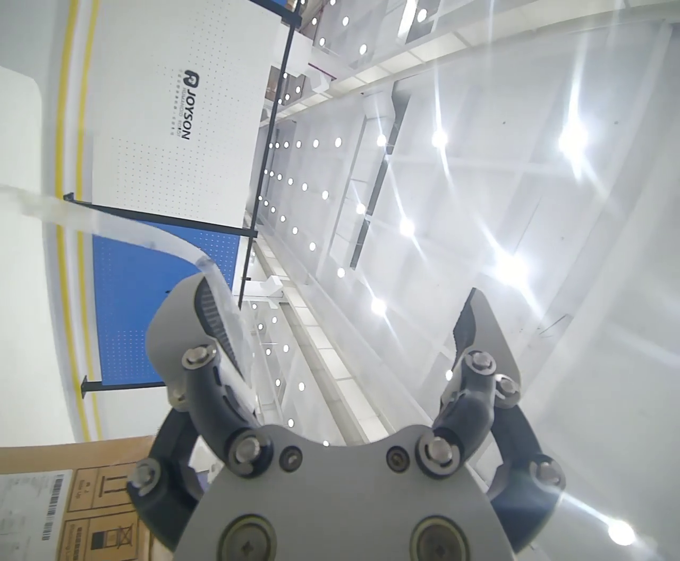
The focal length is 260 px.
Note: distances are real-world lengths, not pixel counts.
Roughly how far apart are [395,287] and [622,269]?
573.6cm

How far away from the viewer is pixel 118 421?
7.029 feet

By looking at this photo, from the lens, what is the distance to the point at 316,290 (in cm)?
1136.3

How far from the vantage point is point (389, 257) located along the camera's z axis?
8.972 meters

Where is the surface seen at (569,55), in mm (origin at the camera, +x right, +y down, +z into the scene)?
(4027, -4106, 4068)

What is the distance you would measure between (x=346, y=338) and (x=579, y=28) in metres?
10.005

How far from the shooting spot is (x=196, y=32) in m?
1.417

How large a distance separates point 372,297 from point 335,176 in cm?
558.9

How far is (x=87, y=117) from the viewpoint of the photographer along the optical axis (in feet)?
4.526

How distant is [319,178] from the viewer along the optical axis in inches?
464.08

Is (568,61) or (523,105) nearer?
(568,61)

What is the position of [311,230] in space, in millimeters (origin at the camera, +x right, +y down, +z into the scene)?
(-1766, -2432, 12311)

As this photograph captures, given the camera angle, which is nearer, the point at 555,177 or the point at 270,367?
the point at 555,177

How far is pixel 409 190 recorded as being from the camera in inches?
312.65

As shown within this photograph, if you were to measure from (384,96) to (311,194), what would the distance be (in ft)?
16.964

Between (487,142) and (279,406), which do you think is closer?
(487,142)

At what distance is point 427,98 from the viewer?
7.120m

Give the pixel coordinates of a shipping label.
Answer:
[79, 493]
